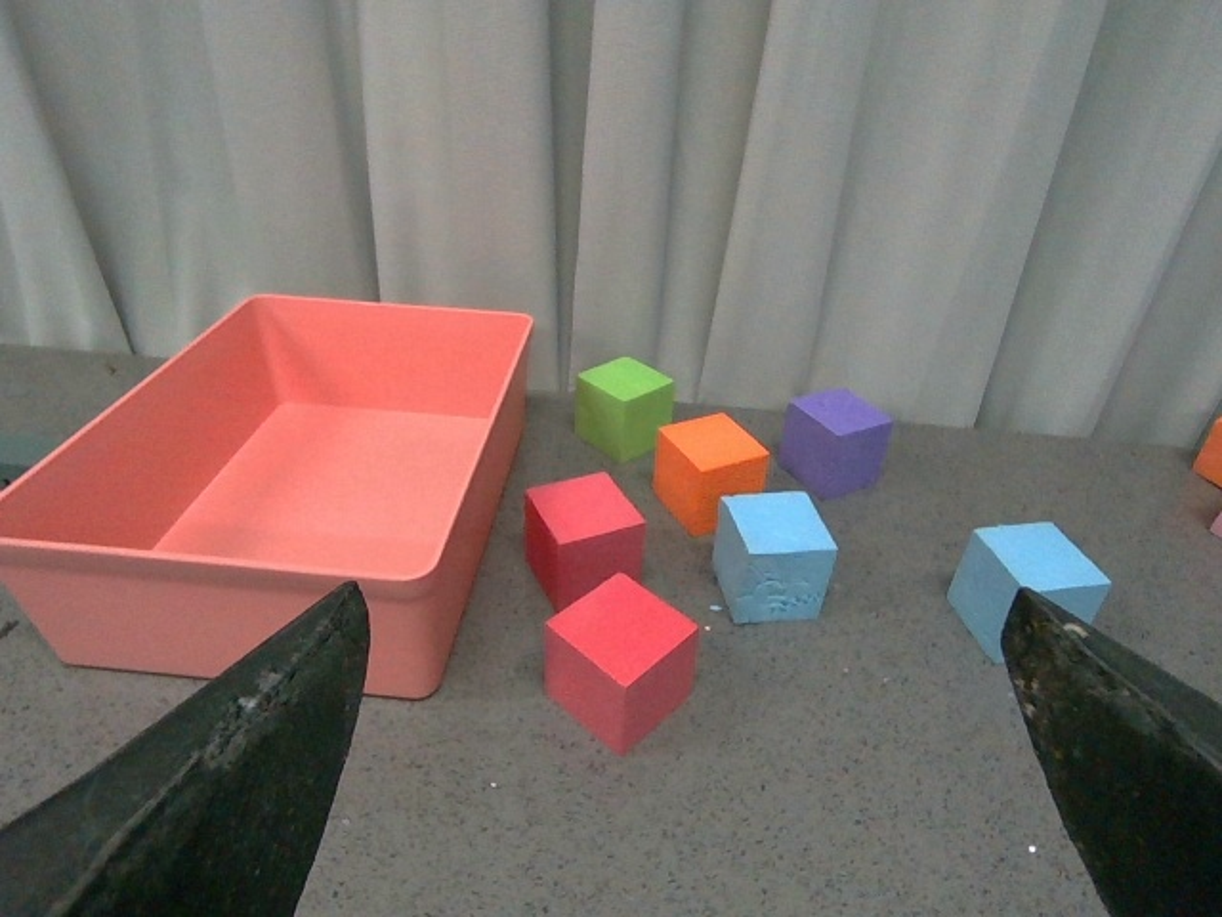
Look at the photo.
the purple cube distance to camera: 584 millimeters
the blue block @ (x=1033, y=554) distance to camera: 471 millimeters
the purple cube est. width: 80 millimeters
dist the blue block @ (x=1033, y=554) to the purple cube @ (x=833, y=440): 164 millimeters
